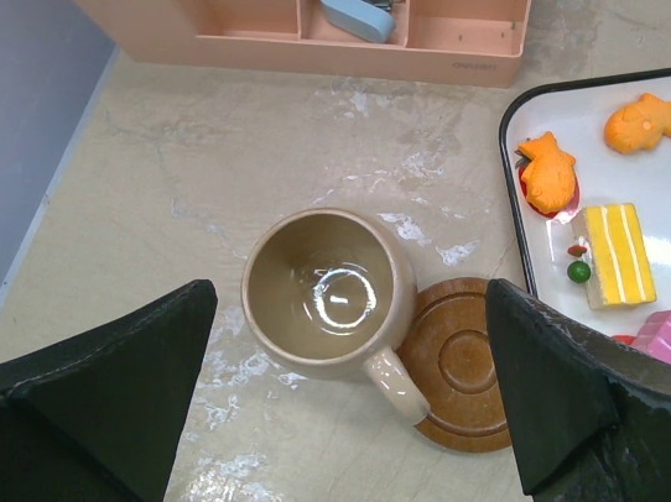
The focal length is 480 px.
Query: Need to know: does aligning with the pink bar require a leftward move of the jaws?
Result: nope
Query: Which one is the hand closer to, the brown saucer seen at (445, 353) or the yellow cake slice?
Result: the brown saucer
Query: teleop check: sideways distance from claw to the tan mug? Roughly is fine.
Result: left by 2 cm
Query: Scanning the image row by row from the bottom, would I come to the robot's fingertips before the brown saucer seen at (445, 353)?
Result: nope
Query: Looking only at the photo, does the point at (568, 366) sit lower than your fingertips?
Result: yep
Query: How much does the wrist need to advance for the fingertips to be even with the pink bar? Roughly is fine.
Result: 5 cm
